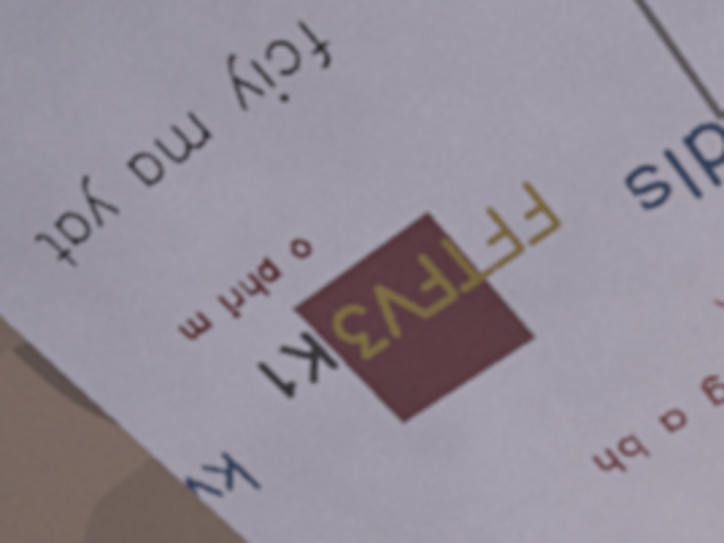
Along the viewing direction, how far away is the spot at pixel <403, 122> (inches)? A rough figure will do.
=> The spot at pixel <403, 122> sits about 7 inches away.
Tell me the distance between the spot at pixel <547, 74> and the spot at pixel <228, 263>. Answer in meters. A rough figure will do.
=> About 0.07 meters, straight-line.
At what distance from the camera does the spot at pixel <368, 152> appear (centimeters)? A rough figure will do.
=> The spot at pixel <368, 152> sits about 17 centimeters away.
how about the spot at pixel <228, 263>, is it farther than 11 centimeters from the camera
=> yep
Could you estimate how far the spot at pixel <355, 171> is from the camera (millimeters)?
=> I'd estimate 177 millimeters.
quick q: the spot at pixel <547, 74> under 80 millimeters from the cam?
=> nope
